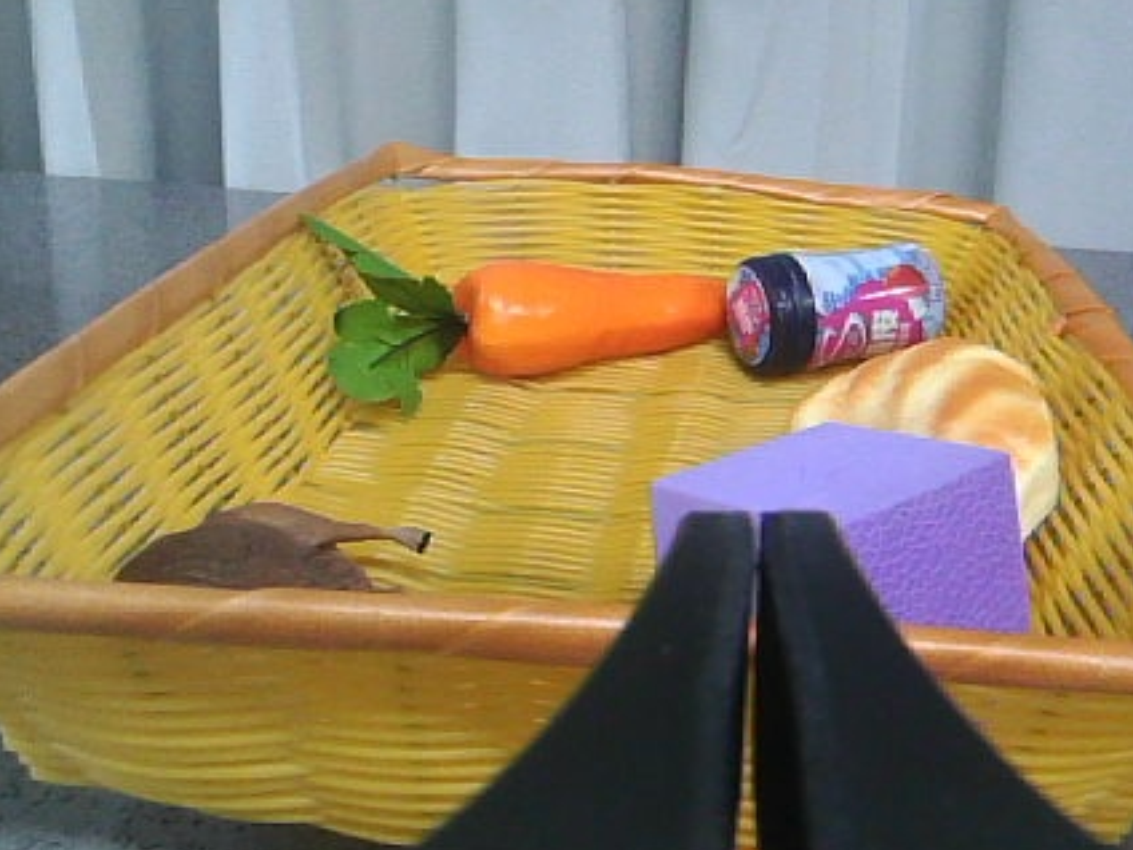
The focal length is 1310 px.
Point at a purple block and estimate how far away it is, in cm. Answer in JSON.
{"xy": [920, 506], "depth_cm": 26.8}
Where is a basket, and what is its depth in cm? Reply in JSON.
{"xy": [356, 715], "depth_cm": 23.1}
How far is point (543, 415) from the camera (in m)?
0.469
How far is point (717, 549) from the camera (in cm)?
10.2
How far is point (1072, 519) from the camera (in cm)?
36.7
